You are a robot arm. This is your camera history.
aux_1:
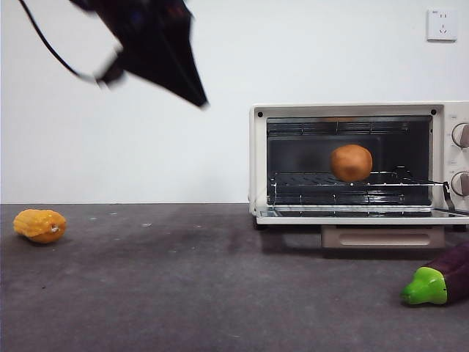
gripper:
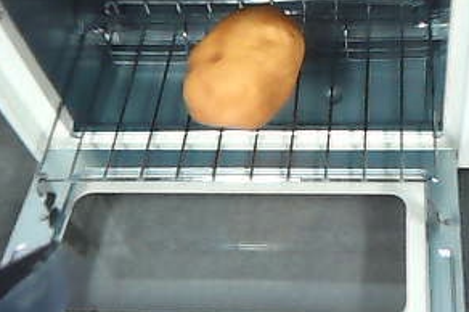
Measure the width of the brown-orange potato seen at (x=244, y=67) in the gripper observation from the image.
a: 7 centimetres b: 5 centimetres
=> a
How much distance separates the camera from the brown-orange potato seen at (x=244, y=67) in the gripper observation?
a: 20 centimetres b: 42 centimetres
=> b
